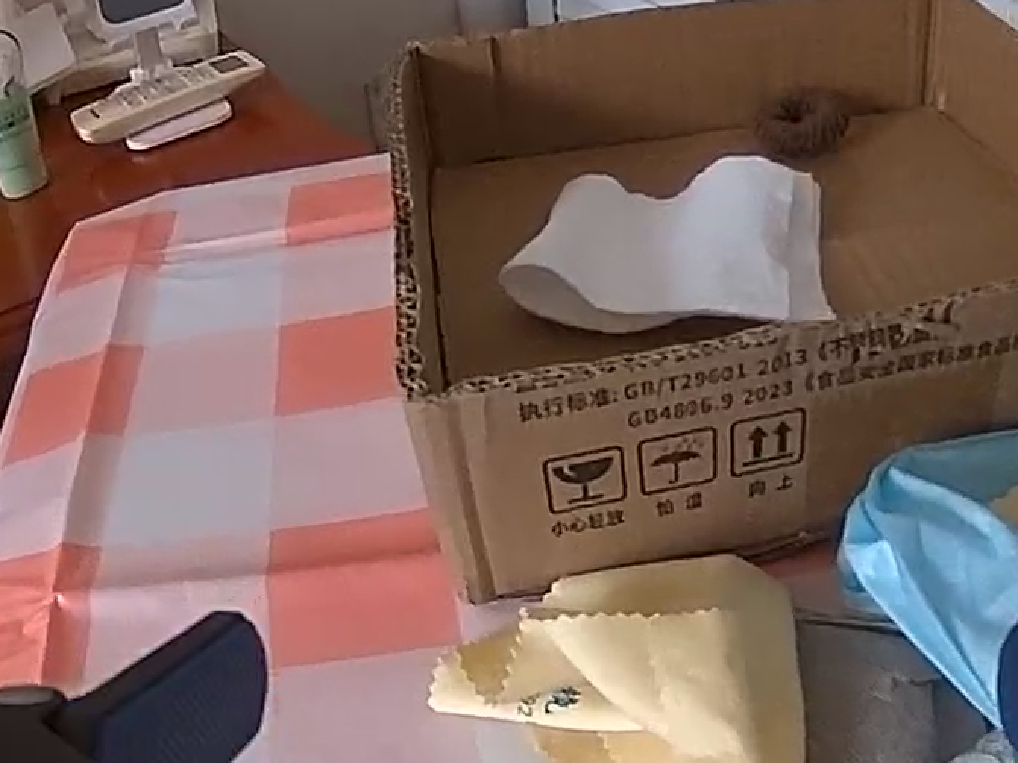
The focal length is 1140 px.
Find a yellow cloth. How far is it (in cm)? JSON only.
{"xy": [692, 704], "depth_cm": 23.7}
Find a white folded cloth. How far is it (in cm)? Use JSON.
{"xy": [677, 249], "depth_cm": 38.8}
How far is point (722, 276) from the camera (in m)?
0.370
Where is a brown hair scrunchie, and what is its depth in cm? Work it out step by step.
Position in the image: (806, 125)
Endpoints: (754, 128), (847, 128)
Size in pixels = 847 - 754 = 93 px
Actual size: about 4.1 cm
Distance = focal length * actual size / size in pixels = 1140 * 4.1 / 93 = 50.3 cm
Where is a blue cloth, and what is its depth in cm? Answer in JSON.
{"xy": [965, 552], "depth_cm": 24.3}
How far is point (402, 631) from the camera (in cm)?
30.3
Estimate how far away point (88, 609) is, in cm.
30.4
